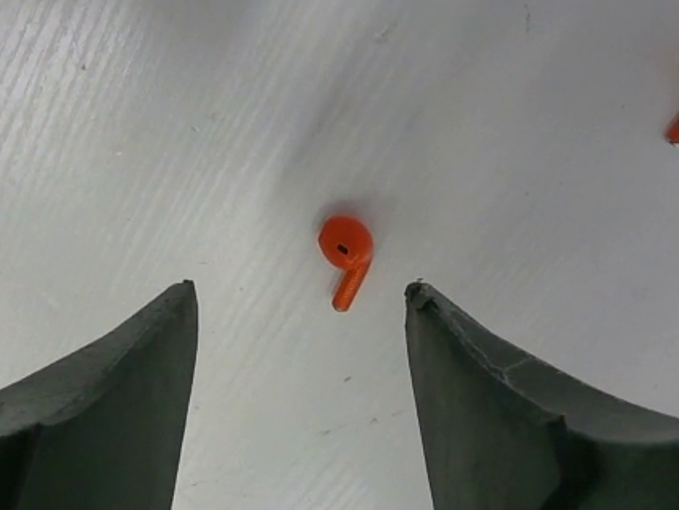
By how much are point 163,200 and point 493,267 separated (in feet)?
0.348

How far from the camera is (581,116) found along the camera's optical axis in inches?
7.26

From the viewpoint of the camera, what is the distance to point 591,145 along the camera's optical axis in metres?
0.189

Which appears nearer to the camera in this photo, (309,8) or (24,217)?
(309,8)

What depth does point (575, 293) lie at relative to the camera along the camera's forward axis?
0.211m

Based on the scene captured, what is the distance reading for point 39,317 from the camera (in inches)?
7.96

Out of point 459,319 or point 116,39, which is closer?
point 459,319

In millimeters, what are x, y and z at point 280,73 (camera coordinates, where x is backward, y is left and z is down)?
(-173, 16, -51)

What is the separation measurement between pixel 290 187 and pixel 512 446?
0.124 m

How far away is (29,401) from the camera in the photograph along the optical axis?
7.8 cm

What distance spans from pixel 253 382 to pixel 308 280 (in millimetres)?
44

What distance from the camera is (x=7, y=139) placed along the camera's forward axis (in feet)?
0.576

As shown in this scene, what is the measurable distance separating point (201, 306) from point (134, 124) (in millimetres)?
63

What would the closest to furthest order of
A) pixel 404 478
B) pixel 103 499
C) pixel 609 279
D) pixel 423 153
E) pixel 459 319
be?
pixel 103 499 < pixel 459 319 < pixel 423 153 < pixel 609 279 < pixel 404 478

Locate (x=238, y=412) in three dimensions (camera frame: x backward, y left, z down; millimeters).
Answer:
(-224, 36, 56)

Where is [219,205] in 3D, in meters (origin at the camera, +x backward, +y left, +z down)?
(-0.189, 0.037, -0.015)

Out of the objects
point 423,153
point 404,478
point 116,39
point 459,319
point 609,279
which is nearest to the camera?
point 459,319

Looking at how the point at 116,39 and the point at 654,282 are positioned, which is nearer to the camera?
the point at 116,39

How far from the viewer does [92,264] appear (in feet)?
0.640

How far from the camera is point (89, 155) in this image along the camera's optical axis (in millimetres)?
179

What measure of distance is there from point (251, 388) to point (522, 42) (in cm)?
14.1

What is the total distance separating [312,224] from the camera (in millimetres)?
194

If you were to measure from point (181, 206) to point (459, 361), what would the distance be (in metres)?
0.114
